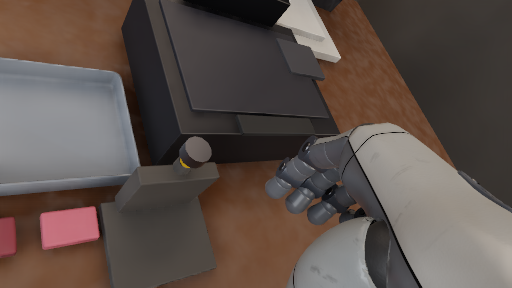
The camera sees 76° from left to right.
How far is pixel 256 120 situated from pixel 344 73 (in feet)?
1.841

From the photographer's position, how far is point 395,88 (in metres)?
1.079

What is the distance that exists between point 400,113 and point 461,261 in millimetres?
1019

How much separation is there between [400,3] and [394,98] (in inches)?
65.30

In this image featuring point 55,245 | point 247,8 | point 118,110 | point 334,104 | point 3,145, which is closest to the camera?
point 55,245

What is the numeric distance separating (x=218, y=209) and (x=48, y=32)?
32.8 cm

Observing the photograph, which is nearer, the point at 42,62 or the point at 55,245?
the point at 55,245

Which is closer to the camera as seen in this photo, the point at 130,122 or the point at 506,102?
the point at 130,122

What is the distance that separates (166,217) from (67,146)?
0.139 metres

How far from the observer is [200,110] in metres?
0.389

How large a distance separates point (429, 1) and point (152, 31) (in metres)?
2.323

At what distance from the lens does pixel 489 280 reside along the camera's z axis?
63 mm

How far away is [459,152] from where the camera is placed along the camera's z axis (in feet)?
6.730

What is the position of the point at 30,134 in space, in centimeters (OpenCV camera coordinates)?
(-24.6, -1.0, 35.7)

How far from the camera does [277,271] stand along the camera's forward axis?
46.0 centimetres

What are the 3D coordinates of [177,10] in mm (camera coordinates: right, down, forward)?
(-109, -185, 453)

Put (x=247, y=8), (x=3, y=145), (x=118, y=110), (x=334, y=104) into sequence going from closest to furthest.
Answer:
(x=3, y=145), (x=118, y=110), (x=247, y=8), (x=334, y=104)

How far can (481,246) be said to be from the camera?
68 mm

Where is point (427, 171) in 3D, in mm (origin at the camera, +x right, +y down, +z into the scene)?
(51, 8, 97)

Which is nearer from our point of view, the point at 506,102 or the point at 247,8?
the point at 247,8

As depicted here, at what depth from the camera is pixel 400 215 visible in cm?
8.8

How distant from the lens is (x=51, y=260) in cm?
31.6

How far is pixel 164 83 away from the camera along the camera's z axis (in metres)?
0.391
